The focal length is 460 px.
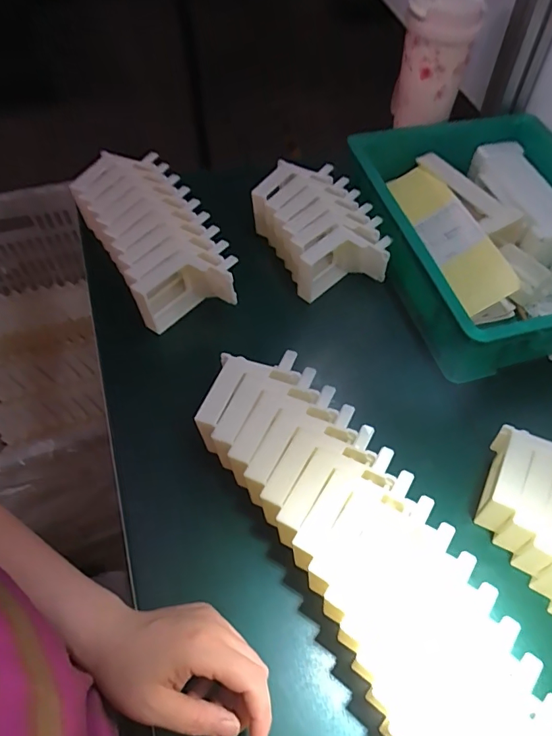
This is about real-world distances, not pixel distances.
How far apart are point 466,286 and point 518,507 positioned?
27.1cm

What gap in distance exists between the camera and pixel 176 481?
17.11 inches

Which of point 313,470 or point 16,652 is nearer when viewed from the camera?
point 16,652

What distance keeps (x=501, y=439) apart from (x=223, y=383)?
0.848ft

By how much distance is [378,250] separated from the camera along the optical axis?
54.8 centimetres

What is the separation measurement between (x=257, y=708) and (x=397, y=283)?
456 millimetres

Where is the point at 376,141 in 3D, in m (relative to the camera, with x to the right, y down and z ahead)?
(0.132, -0.283, 0.635)

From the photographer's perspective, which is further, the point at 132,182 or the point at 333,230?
the point at 132,182

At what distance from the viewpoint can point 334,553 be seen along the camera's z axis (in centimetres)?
33.0

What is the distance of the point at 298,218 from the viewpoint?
59.4 centimetres

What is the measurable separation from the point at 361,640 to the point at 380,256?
0.41 meters

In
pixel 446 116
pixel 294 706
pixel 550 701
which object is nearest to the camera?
pixel 550 701

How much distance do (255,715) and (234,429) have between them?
0.21m

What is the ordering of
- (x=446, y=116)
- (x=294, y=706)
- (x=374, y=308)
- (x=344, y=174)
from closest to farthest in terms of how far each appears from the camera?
(x=294, y=706)
(x=374, y=308)
(x=344, y=174)
(x=446, y=116)

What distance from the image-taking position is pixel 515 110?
0.69 m

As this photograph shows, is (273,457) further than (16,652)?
Yes

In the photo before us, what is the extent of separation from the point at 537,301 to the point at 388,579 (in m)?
0.41

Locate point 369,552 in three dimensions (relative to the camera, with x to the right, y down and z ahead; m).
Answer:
(0.072, 0.141, 0.330)

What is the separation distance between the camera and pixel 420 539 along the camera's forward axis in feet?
1.08

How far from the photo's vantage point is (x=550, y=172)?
0.71m

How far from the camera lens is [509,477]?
0.36 m

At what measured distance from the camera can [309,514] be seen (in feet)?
1.13

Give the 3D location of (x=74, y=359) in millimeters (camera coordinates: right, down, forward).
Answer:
(-425, -9, 1045)
